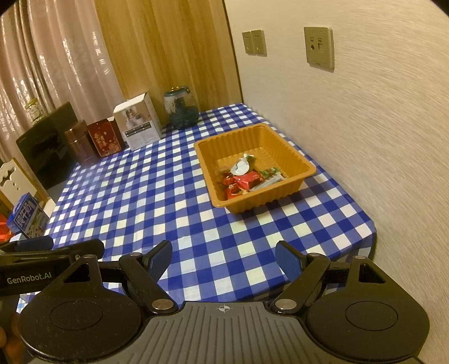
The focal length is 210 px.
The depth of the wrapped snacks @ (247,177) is 46 centimeters.
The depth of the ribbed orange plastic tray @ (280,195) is 42 centimeters.
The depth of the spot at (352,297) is 5 centimeters.
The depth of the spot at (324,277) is 8 centimeters.
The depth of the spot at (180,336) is 4 centimeters.
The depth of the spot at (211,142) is 56 centimeters.
